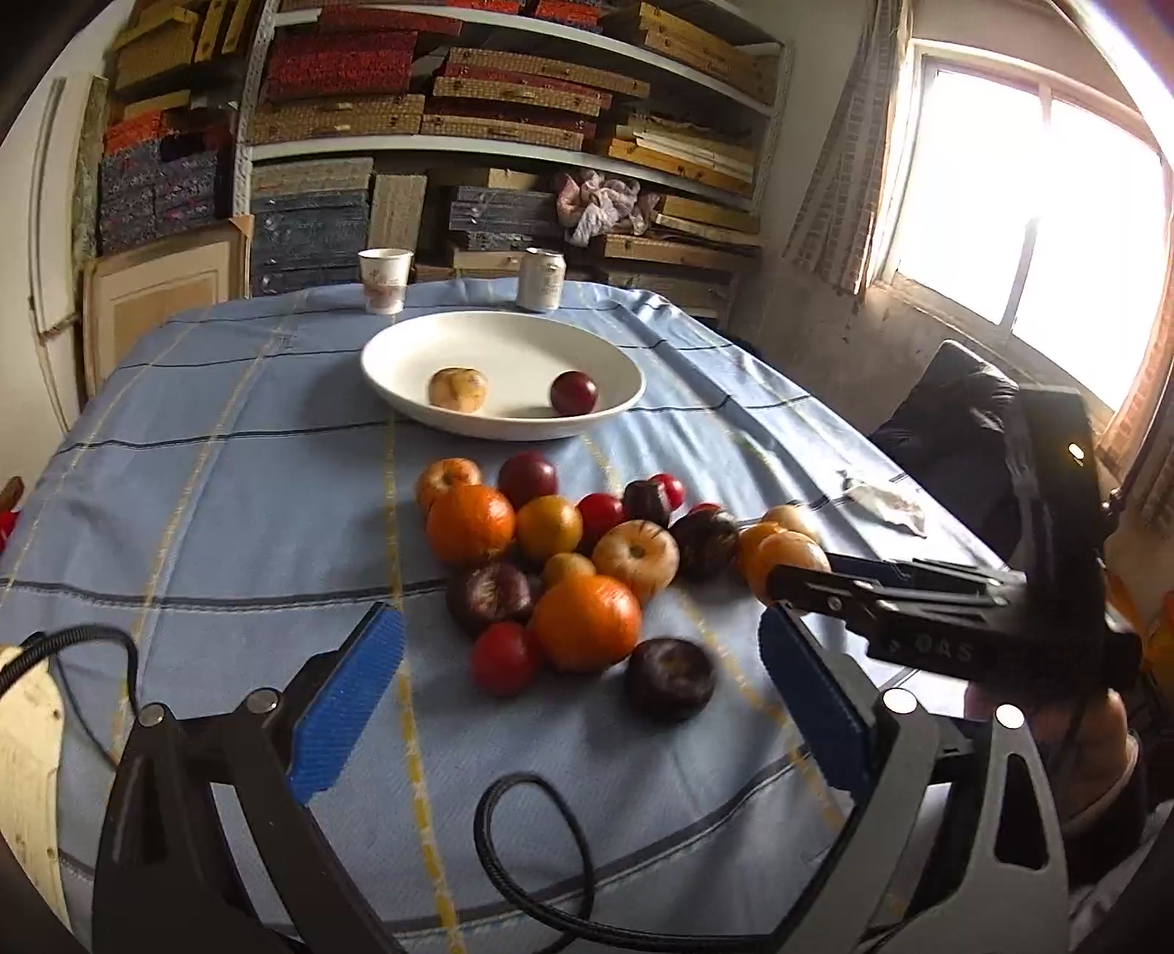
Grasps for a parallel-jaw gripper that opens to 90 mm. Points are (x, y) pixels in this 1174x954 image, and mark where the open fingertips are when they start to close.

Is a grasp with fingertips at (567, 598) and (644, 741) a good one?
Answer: Yes

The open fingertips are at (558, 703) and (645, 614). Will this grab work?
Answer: Yes

